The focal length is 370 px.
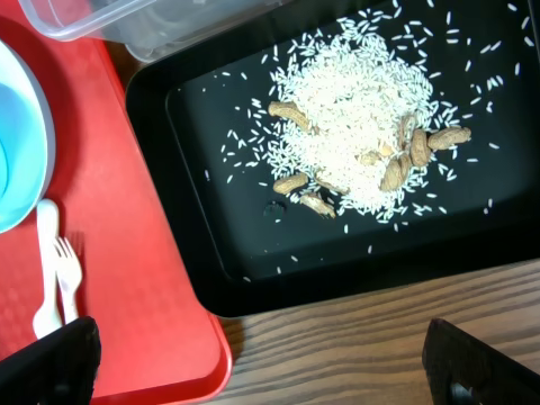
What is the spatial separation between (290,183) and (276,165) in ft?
0.056

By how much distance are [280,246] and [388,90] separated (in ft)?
0.447

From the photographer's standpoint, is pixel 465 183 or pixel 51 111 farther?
pixel 51 111

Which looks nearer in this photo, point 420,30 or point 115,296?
point 420,30

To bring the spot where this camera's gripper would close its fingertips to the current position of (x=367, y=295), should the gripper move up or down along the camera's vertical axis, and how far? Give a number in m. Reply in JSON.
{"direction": "down", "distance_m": 0.037}

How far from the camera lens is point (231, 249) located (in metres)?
0.295

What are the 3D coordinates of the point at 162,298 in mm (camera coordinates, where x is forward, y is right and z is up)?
(318, -94, -84)

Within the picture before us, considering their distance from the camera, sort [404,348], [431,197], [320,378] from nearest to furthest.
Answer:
[431,197]
[404,348]
[320,378]

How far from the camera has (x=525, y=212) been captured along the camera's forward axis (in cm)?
24.5

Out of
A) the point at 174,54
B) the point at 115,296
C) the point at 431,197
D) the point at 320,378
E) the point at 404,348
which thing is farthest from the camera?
the point at 115,296

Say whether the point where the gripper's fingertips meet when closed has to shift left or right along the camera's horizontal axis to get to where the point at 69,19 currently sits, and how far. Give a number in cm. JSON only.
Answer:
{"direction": "left", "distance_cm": 9.8}

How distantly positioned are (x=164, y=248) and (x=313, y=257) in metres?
0.124

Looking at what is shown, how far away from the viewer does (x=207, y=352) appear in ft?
1.052

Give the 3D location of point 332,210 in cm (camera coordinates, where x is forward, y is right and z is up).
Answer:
(26.8, 4.5, -0.6)

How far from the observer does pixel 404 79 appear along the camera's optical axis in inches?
9.42

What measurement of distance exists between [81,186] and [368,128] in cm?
24.0

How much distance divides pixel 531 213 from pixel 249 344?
0.234 m

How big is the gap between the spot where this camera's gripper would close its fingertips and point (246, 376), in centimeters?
25.5

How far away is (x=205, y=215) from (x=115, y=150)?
3.62 inches

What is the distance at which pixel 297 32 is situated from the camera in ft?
0.797

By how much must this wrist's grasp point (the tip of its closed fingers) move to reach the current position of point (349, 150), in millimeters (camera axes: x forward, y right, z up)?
(159, 57, 71)

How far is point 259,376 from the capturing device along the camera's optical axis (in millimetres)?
318

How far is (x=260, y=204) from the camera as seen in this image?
281 millimetres

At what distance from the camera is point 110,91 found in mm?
284

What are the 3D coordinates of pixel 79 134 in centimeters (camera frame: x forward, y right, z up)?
(29.9, -15.9, 5.7)

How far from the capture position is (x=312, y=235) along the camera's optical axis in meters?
0.278

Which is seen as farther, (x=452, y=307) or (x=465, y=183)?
(x=452, y=307)
